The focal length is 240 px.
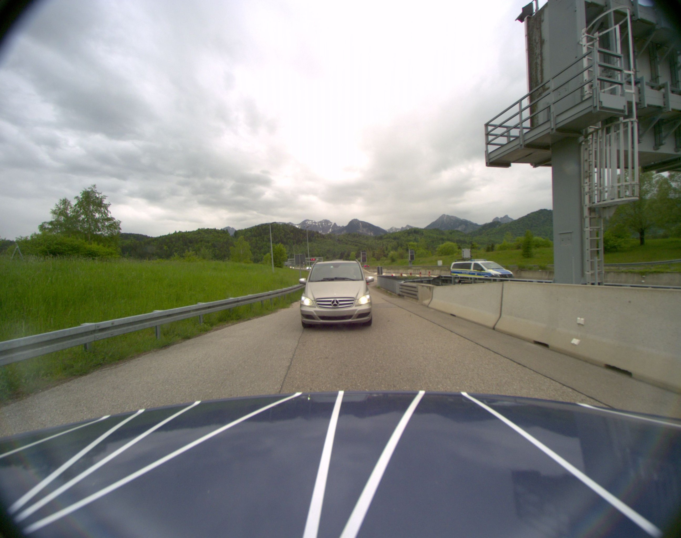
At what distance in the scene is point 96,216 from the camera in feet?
101

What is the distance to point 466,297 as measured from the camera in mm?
6995

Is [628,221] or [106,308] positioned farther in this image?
[628,221]

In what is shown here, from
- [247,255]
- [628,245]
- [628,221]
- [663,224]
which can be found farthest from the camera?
[247,255]

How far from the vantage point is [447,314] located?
7.75 metres

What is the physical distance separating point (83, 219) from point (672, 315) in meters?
44.8

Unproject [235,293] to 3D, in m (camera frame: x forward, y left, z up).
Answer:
(12.62, 5.59, -1.17)

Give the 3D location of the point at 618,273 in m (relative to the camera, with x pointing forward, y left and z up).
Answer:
(15.99, -18.50, -0.15)

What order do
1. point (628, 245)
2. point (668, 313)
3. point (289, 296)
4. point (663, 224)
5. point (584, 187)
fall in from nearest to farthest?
point (668, 313) → point (584, 187) → point (289, 296) → point (663, 224) → point (628, 245)

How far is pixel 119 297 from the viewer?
24.7 ft

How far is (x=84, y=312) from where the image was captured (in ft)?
20.7

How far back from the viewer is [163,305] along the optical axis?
810 cm

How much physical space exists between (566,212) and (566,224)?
31 cm

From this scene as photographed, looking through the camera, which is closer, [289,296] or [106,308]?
[106,308]

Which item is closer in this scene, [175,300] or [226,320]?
[226,320]

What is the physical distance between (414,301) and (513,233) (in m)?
72.9

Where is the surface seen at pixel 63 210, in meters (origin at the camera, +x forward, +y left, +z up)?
(29.72, 34.57, 7.57)

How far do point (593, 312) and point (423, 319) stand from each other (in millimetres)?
4190

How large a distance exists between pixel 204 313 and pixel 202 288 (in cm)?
511

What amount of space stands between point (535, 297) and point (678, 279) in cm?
1767

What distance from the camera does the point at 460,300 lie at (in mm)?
7295

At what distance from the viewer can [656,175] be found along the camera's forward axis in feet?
31.5

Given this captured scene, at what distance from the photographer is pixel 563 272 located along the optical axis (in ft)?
21.7
